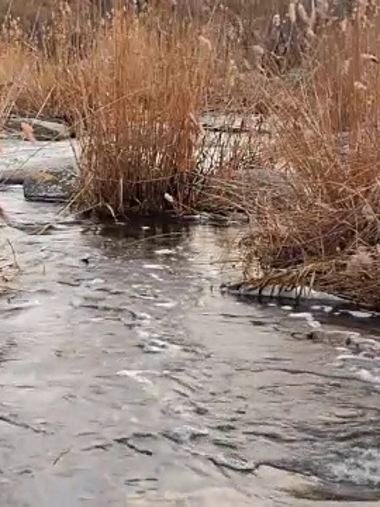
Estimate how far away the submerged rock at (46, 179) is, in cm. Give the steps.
Opposite edges: (22, 182), (76, 182)
Real span ≈ 36.4 cm
Span in pixels = 76 − 22 = 54 px
Focal length ≈ 1050 px
Distance = focal length × real span ÷ span in pixels = 1050 × 36.4 ÷ 54 = 707.8 cm
